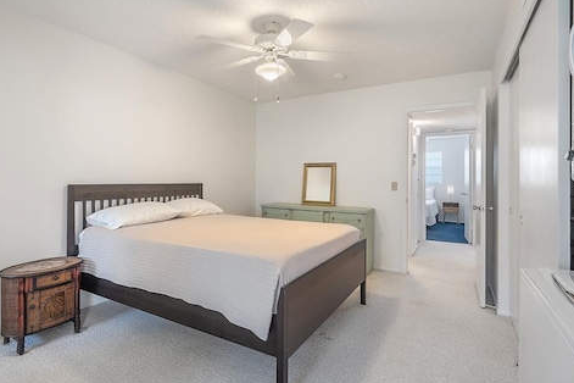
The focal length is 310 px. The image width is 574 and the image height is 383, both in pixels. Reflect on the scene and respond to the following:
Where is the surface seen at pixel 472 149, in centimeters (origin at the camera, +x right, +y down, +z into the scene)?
(320, -76, 575)

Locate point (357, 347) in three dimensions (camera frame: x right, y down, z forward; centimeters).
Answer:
(49, 112, 237)

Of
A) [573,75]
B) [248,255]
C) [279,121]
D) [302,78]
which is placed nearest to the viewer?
[573,75]

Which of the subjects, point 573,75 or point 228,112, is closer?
point 573,75

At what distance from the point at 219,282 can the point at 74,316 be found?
1398mm

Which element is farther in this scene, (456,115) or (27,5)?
(456,115)

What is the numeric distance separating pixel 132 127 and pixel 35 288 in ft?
5.79

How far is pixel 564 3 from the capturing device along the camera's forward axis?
1345 mm

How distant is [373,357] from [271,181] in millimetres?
3325

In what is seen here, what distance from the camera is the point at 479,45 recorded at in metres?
3.06

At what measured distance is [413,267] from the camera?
180 inches

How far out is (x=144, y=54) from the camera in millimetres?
3087

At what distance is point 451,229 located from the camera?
769 centimetres

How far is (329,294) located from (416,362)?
68 centimetres

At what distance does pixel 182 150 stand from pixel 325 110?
2202 mm

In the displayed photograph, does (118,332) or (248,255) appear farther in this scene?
(118,332)

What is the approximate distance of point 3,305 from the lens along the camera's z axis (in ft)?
6.62

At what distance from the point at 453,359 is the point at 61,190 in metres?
3.34

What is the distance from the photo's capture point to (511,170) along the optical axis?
9.12 ft

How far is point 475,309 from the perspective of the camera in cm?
313

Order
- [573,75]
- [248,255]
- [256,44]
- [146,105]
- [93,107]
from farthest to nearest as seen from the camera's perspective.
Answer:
1. [146,105]
2. [93,107]
3. [256,44]
4. [248,255]
5. [573,75]

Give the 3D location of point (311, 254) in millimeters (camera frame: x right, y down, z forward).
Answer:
(149, 411, 2121)

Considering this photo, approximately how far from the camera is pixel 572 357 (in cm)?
78
